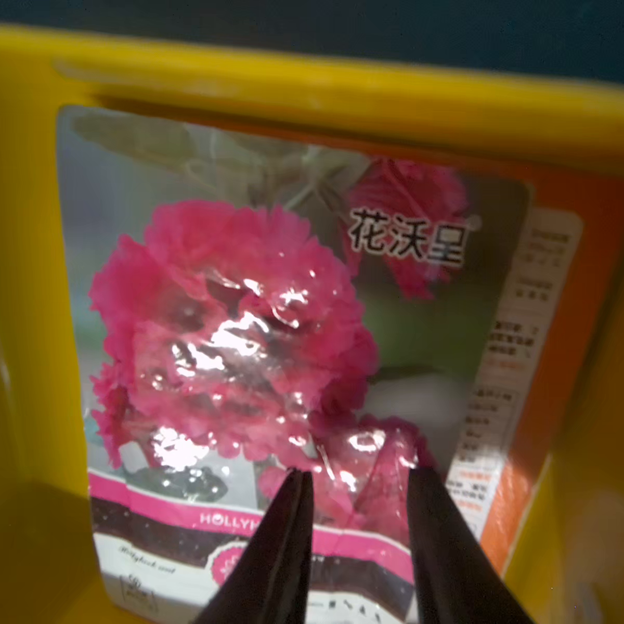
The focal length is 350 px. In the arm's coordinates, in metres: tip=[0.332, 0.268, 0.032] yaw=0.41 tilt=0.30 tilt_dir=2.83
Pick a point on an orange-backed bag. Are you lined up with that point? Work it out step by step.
Orange-backed bag: at (553, 324)
Where the gripper would land: (370, 485)
Error right in the picture ~ 0.044 m
Error up in the picture ~ 0.045 m
Picture right, in the arm's axes = (cos(yaw), sin(yaw)) = (cos(0.41), sin(0.41)) = (0.917, 0.399)
Picture up, in the arm's axes = (-sin(yaw), cos(yaw)) = (-0.399, 0.917)
Move = error right * picture right + error up * picture up = 0.044 * (0.917, 0.399) + 0.045 * (-0.399, 0.917) = (0.022, 0.059) m
New position = tip + move = (0.332, 0.268) + (0.022, 0.059) = (0.354, 0.327) m
Length of the move = sqrt(0.022**2 + 0.059**2) = 0.063 m
Lined up (within 0.02 m)? 0.063 >= 0.02, so no
